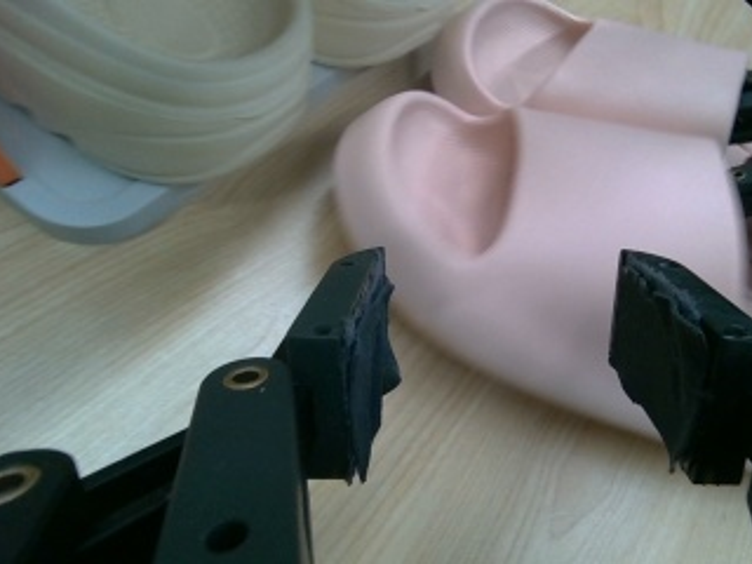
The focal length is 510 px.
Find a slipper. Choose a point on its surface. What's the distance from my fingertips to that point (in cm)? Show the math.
Where the fingertips would meet: at (496, 291), depth ≈ 11.2 cm
Slipper: at (522, 55), depth ≈ 24.8 cm
Forward = object depth - fingertip depth = 24.8 - 11.2 = 13.6 cm
Right of the fingertips ≈ 2.5 cm
Down from the fingertips ≈ -11.2 cm
Distance = √(forward² + right² + down²) = √(13.6² + 2.5² + (-11.2)²) = 17.8 cm
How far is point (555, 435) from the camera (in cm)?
20.6
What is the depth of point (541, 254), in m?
0.169
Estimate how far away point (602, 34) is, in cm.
23.1
